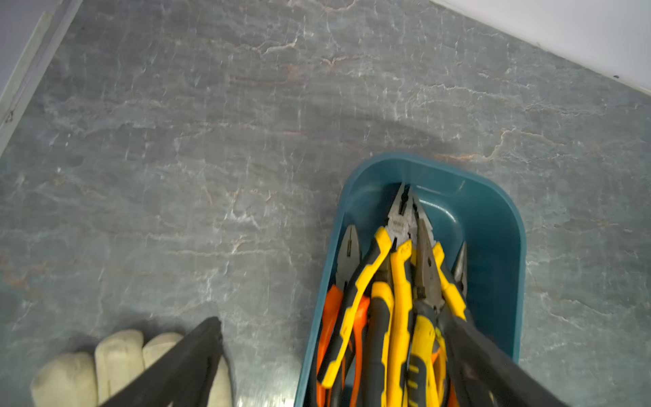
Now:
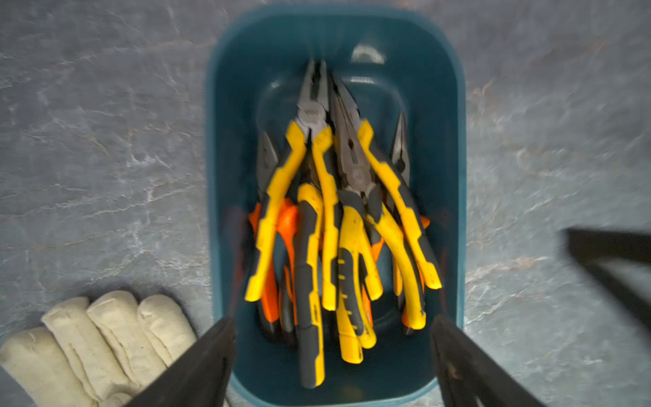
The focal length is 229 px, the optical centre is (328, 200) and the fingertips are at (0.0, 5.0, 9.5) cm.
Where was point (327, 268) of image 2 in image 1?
[397, 371]
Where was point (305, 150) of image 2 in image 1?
[387, 253]
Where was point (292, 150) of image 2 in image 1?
[380, 252]
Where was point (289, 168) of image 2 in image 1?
[375, 267]
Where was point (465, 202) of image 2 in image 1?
[518, 335]
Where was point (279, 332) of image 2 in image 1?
out of view
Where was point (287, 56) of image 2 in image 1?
[387, 176]
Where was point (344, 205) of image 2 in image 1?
[420, 315]
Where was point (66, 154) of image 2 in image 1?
[176, 193]
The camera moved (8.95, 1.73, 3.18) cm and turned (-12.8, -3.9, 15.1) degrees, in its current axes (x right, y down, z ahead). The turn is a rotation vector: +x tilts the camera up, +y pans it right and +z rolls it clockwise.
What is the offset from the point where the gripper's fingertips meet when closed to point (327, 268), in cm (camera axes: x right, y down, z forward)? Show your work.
Same point in image 1: (397, 371)
Lens distortion: small
With the camera's turn undone = (397, 371) rotated by (12.8, 3.9, -15.1) degrees = (437, 283)
Parallax in x = 437 - 327 = 110 px
Pixels from centre = 437 - 328 = 109 px
Depth = (focal length * move right - pixels from centre * move ahead) / parallax = (229 * 8.95 - 109 * 3.18) / 110 = (2049.55 - 346.62) / 110 = 1702.93 / 110 = 15.5 cm
Right of the camera ~ 0.0 cm
Down from the camera ~ 4.3 cm
From the fingertips = (right, down, depth) - fingertips = (0.0, 4.3, 15.5) - (0.0, 5.0, 9.5) = (0.0, -0.7, 6.0) cm
Would the fingertips close on that exact spot? no
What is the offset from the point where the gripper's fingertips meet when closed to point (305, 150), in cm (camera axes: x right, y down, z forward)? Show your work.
Same point in image 1: (387, 253)
Lens distortion: small
With the camera's turn undone = (387, 253) rotated by (12.8, 3.9, -15.1) degrees = (408, 183)
Parallax in x = 408 - 305 = 103 px
Pixels from centre = 408 - 328 = 80 px
Depth = (focal length * move right - pixels from centre * move ahead) / parallax = (229 * 8.95 - 80 * 3.18) / 103 = (2049.55 - 254.4) / 103 = 1795.15 / 103 = 17.4 cm
Right of the camera ~ -1.8 cm
Down from the camera ~ -3.6 cm
From the fingertips = (right, down, depth) - fingertips = (-1.8, -3.6, 17.4) - (0.0, 5.0, 9.5) = (-1.8, -8.6, 7.9) cm
Would the fingertips close on that exact spot? no
